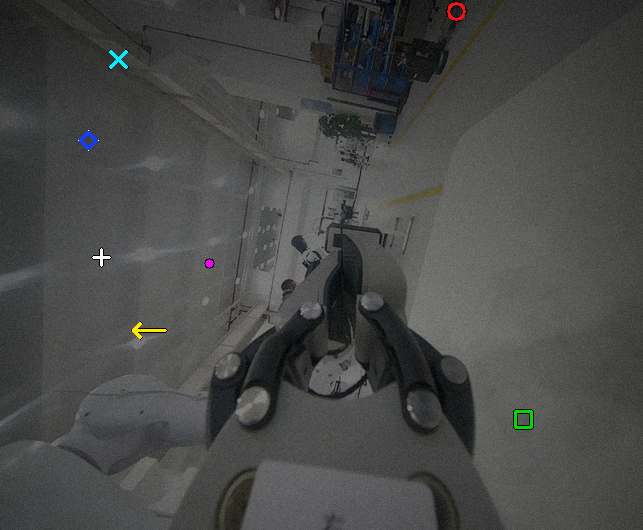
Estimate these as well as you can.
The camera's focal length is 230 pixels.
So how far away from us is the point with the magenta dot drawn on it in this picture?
583 cm
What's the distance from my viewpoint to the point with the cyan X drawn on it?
357 cm
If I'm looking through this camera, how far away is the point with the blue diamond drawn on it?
334 cm
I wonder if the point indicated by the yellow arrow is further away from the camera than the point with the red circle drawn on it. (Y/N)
Y
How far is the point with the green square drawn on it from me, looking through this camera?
24 cm
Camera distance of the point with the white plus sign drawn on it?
359 cm
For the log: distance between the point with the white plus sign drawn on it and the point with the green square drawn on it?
524 cm
